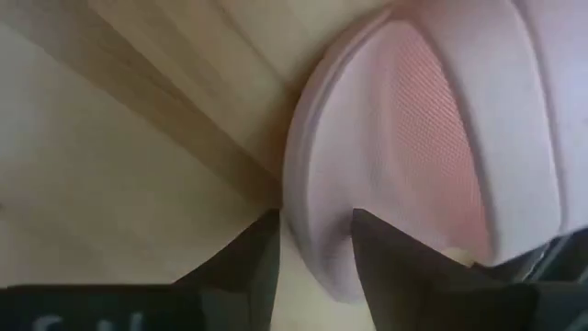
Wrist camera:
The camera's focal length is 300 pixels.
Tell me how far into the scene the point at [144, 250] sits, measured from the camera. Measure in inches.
3.9 inches
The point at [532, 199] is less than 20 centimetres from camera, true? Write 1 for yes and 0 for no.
1
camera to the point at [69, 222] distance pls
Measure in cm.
9.0 centimetres
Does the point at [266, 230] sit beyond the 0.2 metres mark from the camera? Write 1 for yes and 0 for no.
0
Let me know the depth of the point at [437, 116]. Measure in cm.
9.3 centimetres
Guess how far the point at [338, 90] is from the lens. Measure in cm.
9.5 centimetres
